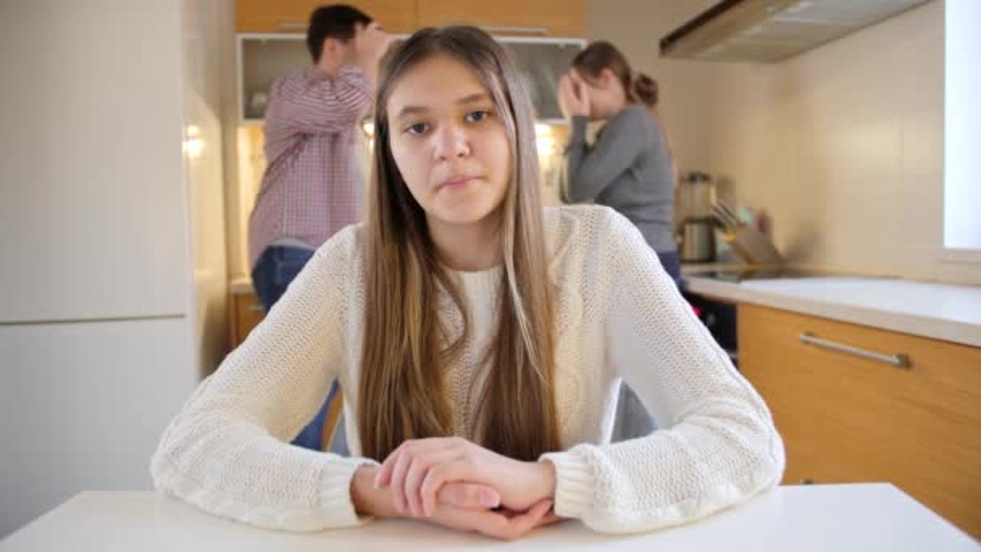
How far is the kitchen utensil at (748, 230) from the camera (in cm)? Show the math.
Edges: (717, 202), (783, 262)
True size ≈ 32.2 cm
Size in pixels = √((783 - 717)² + (262 - 202)²) = 89 px
Focal length ≈ 740 px
Distance from the camera = focal length · true size / size in pixels = 740 · 32.2 / 89 = 267.7 cm
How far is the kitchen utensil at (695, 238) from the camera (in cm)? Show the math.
Edges: (698, 218), (697, 263)
True size ≈ 18.3 cm
Size in pixels = √((698 - 697)² + (263 - 218)²) = 45 px
Distance from the camera = focal length · true size / size in pixels = 740 · 18.3 / 45 = 300.9 cm
